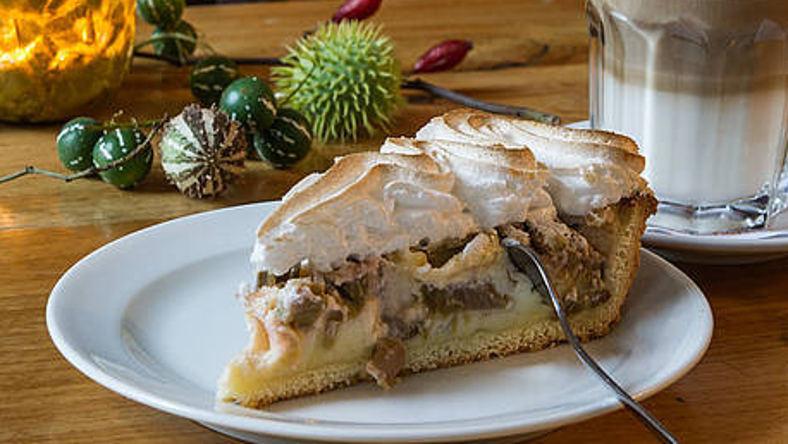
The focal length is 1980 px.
[INFO] the latte macchiato glass at pixel (x=706, y=18) camera depth (centimeters): 68.1
[INFO] the slice of pie at pixel (x=439, y=255) camera depth (centimeters): 61.4
[INFO] estimated 3D distance, the latte macchiato glass at pixel (x=706, y=18) to the slice of pie at pixel (x=439, y=255) (centimeters): 13.9
[INFO] the glass votive candle holder at pixel (x=26, y=19) distance to camera (centimeters): 78.1
[INFO] spatial distance the glass votive candle holder at pixel (x=26, y=19) to the spot at pixel (x=597, y=284) (centimeters): 27.4
[INFO] the spot at pixel (x=597, y=284) camera depth (centimeters): 62.6
[INFO] the spot at pixel (x=558, y=169) distance to camera (centimeters): 62.6
[INFO] the spot at pixel (x=756, y=160) distance from viewpoint (centimeters): 70.8
